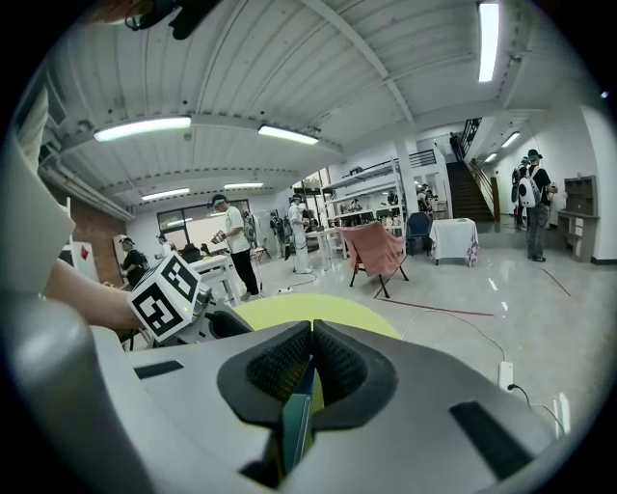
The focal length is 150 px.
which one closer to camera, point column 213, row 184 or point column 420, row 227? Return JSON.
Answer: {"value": "point column 420, row 227"}
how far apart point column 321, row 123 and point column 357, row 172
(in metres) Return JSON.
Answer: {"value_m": 1.39}
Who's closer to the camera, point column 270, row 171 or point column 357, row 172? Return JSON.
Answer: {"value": "point column 357, row 172"}
